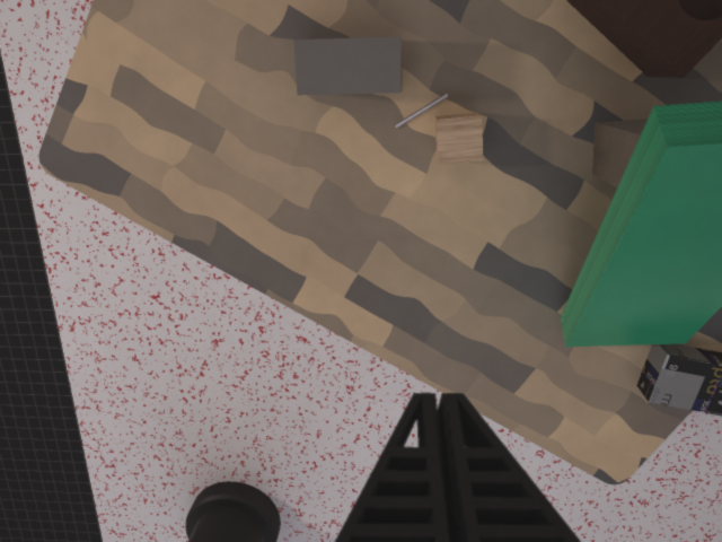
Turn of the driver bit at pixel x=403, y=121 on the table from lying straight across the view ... 32 degrees
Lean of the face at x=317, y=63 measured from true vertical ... 90 degrees
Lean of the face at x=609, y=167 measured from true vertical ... 0 degrees
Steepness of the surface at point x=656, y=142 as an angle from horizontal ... 90 degrees
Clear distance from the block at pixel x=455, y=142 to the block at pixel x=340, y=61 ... 3.1 centimeters
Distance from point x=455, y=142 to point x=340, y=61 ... 9.7 centimeters
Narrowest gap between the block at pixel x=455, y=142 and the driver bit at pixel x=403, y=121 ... 0.7 centimeters
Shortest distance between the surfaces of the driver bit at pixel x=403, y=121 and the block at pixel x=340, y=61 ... 1.8 centimeters
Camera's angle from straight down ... 20 degrees
